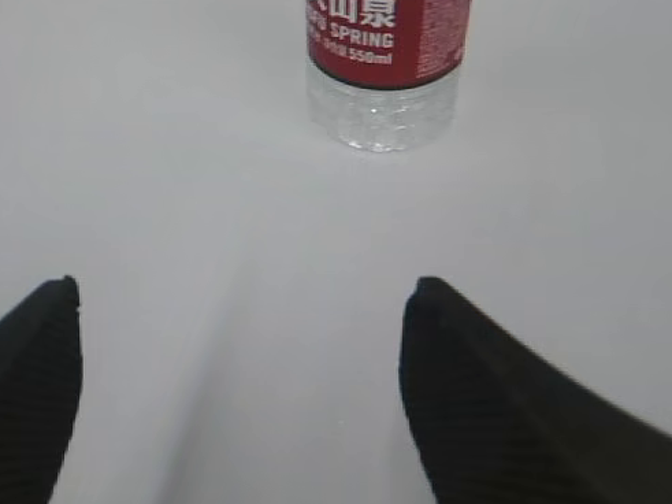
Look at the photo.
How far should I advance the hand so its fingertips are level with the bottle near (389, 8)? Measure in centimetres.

13.1 centimetres more.

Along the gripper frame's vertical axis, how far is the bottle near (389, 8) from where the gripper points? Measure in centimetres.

The gripper should go 2.6 centimetres up.

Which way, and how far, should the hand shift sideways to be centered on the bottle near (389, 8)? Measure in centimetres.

Probably 5.5 centimetres to the right.

